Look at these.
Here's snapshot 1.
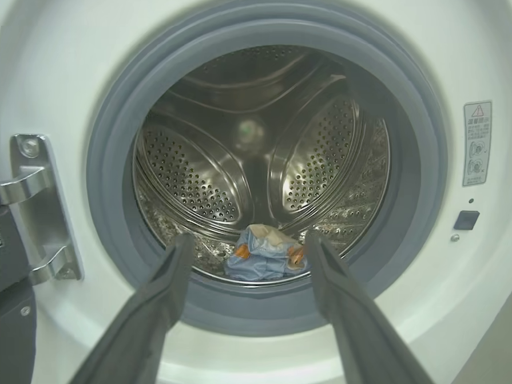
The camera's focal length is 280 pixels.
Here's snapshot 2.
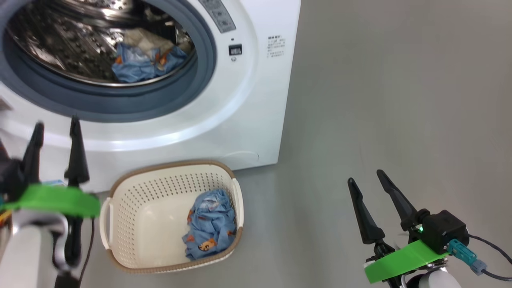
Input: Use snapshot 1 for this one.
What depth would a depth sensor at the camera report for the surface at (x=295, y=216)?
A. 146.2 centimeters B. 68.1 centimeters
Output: B.
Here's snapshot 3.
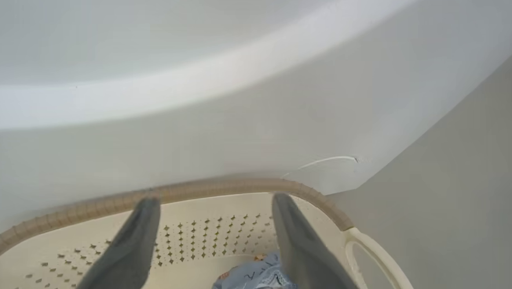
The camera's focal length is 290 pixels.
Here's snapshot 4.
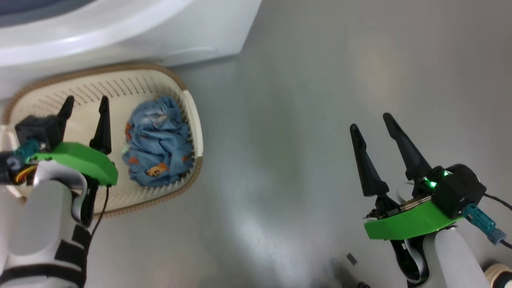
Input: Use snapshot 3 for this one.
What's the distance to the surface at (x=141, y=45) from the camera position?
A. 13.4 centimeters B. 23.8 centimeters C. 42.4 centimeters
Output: A.
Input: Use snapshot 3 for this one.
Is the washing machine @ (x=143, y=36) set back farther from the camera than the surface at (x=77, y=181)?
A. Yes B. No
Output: B.
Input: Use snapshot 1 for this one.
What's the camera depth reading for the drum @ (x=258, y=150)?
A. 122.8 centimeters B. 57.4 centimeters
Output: B.
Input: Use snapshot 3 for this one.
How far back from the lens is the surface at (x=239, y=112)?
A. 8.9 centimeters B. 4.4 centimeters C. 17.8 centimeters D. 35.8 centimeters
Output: C.
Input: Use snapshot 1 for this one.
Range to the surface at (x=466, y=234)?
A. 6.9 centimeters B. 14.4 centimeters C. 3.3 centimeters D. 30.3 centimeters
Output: D.
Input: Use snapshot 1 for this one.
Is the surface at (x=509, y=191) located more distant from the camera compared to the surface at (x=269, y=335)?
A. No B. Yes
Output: A.
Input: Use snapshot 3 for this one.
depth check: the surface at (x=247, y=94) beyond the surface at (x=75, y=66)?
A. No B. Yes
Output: B.
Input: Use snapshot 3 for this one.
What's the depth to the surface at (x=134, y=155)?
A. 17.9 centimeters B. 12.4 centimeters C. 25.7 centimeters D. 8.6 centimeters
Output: A.
